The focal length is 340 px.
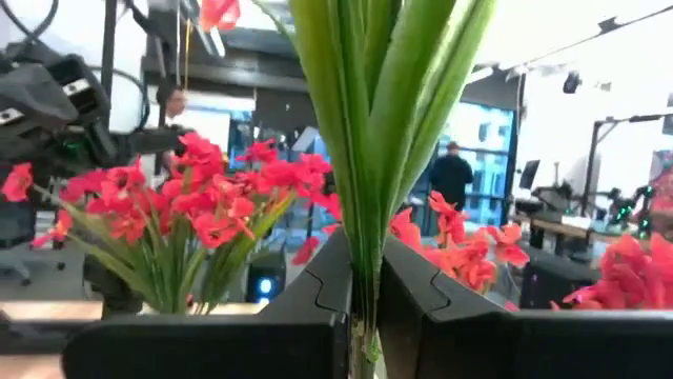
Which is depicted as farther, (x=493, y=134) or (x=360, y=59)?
(x=493, y=134)

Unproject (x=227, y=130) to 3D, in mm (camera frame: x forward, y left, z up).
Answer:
(4662, 1460, 758)

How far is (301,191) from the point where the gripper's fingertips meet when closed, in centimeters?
22.2

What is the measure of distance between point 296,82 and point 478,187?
3.009 metres

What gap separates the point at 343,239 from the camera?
93mm

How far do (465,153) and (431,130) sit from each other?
17.042 feet

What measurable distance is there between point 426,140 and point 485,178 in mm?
5200

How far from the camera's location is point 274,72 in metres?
4.815

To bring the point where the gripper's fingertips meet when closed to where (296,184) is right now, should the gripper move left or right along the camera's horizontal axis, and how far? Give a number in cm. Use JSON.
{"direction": "left", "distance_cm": 4.7}

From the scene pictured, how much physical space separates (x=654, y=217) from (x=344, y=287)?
3.823 meters

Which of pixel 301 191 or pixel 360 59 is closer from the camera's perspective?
pixel 360 59

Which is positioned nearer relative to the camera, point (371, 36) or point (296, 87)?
point (371, 36)

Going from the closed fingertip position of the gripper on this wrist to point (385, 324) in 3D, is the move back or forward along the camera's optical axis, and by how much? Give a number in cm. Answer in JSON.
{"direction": "back", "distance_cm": 2.6}

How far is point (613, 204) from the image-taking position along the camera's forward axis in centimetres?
313.3

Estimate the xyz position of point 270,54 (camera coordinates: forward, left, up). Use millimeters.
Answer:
(4822, 902, 1857)

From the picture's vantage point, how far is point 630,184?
10.484 feet

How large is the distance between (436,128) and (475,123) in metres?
5.256

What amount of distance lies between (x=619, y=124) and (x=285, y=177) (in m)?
4.107

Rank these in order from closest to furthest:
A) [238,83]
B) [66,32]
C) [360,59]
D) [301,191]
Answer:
[360,59] → [301,191] → [66,32] → [238,83]

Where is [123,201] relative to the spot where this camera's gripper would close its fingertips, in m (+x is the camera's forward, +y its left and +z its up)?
(0.179, 0.190, 0.005)

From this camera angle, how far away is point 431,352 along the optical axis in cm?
5.6

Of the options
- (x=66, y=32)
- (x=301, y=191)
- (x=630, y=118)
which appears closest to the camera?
(x=301, y=191)

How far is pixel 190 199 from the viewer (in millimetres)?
313

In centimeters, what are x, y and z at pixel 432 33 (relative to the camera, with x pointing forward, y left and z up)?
(6.7, -1.9, 3.0)

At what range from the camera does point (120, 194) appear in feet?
0.937

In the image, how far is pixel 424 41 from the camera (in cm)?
6.8

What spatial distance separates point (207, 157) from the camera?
0.320 meters
